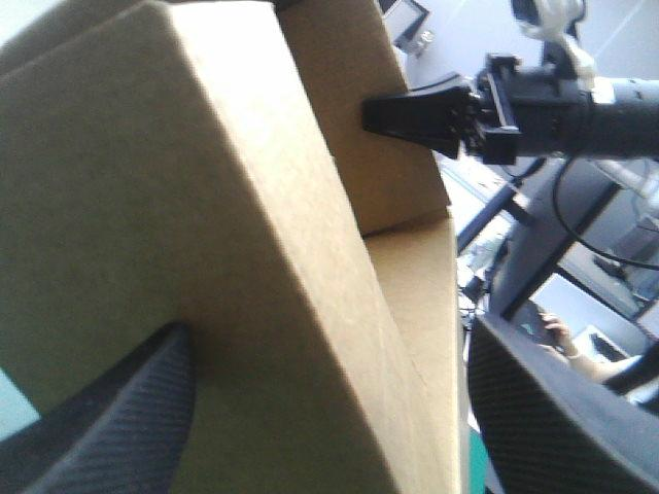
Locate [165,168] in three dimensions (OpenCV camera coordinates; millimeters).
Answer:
(-32, -11, 102)

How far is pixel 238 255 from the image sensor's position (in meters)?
0.109

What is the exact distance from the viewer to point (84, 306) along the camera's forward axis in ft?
0.389

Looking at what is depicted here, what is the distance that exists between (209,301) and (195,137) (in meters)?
0.037

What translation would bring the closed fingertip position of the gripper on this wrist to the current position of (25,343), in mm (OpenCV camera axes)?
(-75, -2, 6)

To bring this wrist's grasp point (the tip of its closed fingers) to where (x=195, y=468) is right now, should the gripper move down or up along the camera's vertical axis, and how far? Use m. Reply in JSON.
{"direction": "down", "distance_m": 0.034}

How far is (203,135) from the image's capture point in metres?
0.099

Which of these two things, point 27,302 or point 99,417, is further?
point 27,302

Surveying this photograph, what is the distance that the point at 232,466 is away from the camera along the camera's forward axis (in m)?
0.133

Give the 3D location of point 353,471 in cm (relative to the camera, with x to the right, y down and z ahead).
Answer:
(0.7, 6.2, 12.6)

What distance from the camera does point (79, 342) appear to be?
12.3 centimetres

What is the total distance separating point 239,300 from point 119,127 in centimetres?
4.3

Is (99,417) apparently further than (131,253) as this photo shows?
No

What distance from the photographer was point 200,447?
0.131 m

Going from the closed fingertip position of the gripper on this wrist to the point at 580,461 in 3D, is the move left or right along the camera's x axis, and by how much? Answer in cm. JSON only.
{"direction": "right", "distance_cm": 3.4}

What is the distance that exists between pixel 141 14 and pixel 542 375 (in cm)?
9.4

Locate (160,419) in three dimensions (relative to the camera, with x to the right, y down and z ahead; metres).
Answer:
(-0.031, 0.038, 0.098)

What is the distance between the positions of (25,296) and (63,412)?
5.1cm

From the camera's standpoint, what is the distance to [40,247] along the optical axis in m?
0.113

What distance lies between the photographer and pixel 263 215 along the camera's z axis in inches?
4.06

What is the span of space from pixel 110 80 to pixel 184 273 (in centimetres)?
4.2

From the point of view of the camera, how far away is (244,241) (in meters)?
0.107

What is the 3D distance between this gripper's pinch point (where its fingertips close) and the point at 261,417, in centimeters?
2.4

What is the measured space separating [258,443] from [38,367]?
58 millimetres
